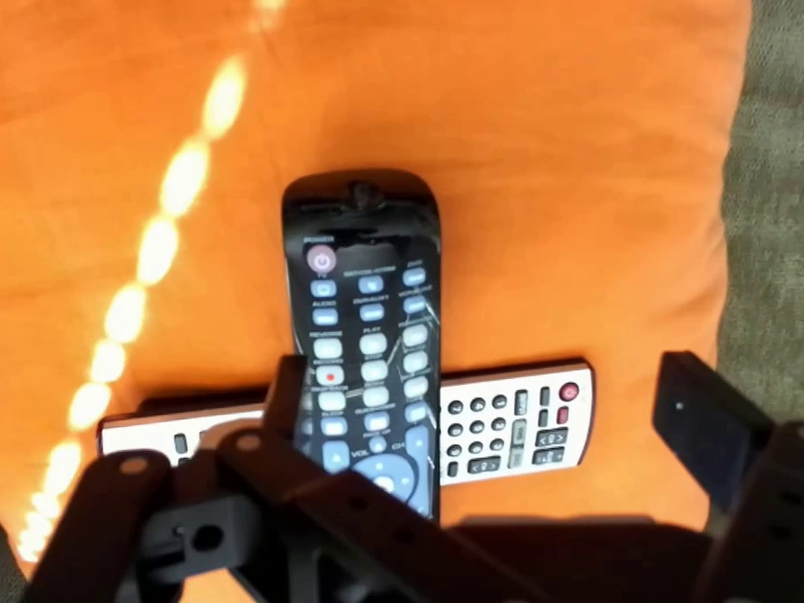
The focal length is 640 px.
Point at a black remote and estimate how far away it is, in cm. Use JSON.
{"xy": [365, 234], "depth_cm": 19.0}
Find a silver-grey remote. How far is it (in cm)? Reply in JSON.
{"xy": [515, 426], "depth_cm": 25.4}
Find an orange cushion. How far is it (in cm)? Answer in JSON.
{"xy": [546, 146], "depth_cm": 21.5}
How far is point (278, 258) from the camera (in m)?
0.221
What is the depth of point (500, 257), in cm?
22.7
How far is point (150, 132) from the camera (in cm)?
20.2
